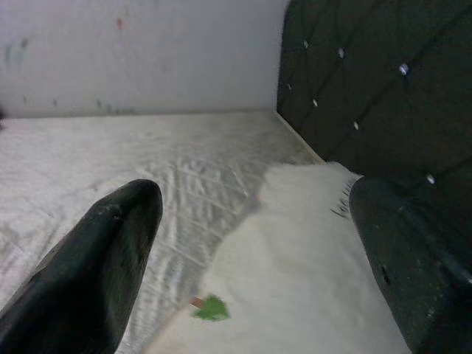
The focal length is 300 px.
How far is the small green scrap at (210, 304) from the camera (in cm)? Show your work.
Real size ≈ 3.2 cm
Edges: (210, 295), (210, 320)
Size in pixels = 320 - 295 = 25 px
Depth = focal length * real size / size in pixels = 300 * 3.2 / 25 = 38.4 cm
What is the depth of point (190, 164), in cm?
95.8
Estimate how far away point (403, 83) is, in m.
0.624
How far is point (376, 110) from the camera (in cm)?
71.8
